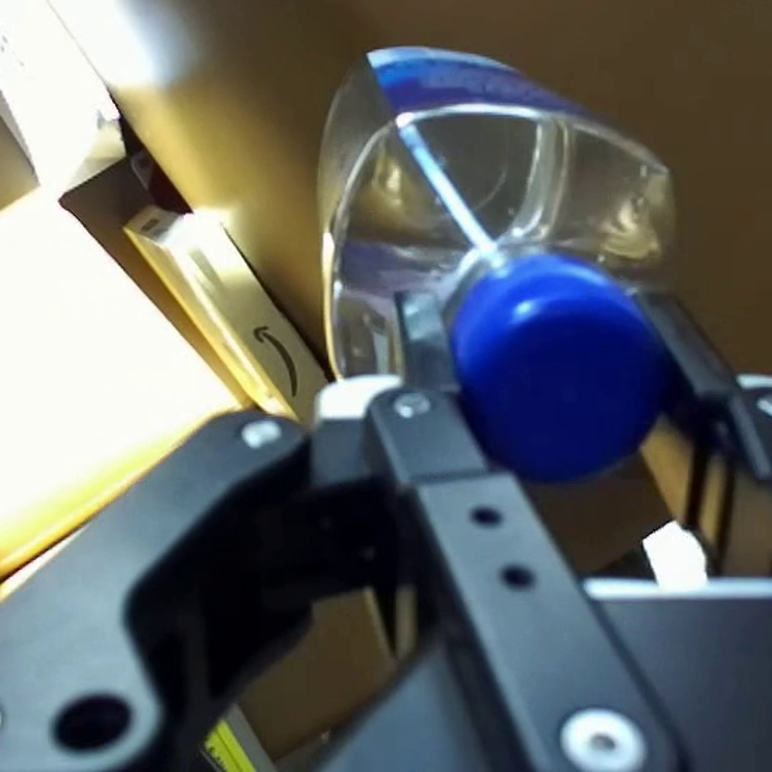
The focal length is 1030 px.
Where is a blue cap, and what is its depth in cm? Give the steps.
Position in the image: (557, 374)
Edge pixels: (500, 270), (613, 464)
Size in the image = sqrt((613 - 500)^2 + (464 - 270)^2) = 225 px
Physical size: about 3.3 cm
Depth = focal length * physical size / size in the image = 1030 * 3.3 / 225 = 15.1 cm
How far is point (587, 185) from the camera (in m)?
0.181
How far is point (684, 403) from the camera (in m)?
0.141
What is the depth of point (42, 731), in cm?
8.0
